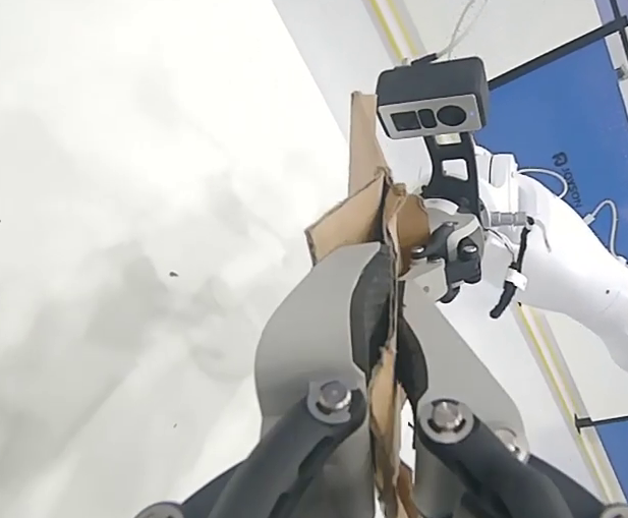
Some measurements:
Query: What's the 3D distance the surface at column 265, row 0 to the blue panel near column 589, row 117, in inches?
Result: 102.6 in
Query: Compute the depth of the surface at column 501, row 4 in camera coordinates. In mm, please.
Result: 2472 mm
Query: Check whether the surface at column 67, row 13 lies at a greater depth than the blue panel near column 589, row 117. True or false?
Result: False
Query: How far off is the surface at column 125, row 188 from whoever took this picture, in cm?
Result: 35.8 cm
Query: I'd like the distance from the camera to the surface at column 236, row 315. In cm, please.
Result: 40.4 cm
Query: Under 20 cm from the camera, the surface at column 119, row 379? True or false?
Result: False
